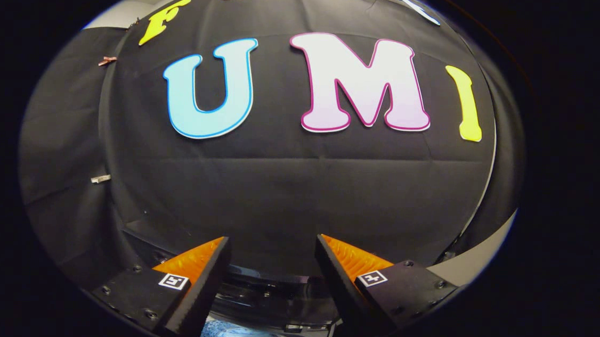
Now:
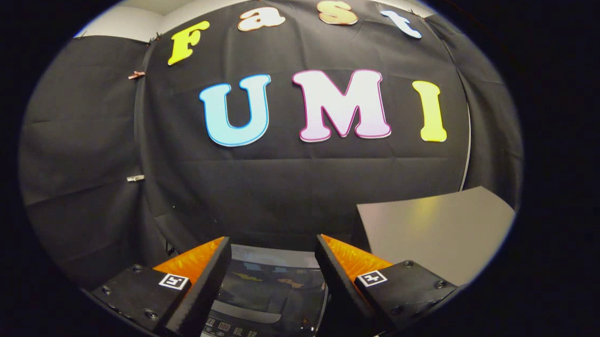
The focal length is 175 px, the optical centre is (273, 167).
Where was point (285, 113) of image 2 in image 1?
[278, 89]
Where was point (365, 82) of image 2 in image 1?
[394, 55]
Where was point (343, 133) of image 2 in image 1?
[369, 122]
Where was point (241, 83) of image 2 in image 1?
[216, 52]
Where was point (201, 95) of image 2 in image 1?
[165, 72]
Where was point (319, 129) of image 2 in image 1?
[332, 113]
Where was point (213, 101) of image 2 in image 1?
[179, 78]
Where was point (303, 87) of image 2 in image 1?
[306, 53]
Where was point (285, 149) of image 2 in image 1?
[279, 144]
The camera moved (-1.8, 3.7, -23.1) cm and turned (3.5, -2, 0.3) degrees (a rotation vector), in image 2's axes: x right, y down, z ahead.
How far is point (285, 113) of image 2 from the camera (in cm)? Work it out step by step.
Same point in image 1: (278, 89)
Lens distortion: too large to triangulate
Estimated depth: about 61.7 cm
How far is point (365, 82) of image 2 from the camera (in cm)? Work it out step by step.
Same point in image 1: (394, 55)
Lens distortion: too large to triangulate
Estimated depth: about 51.3 cm
